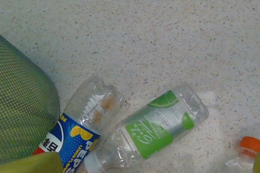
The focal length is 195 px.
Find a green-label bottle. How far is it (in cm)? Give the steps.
Location: (153, 132)
Edge pixels: (87, 171), (199, 96)
Span in pixels = sqrt((199 - 87)^2 + (171 - 96)^2) = 135 px
Real span ≈ 16.1 cm
Depth = focal length * real span / span in pixels = 195 * 16.1 / 135 = 23.3 cm
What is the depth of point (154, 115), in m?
0.23
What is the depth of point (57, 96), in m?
0.30
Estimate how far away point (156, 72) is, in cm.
31.0
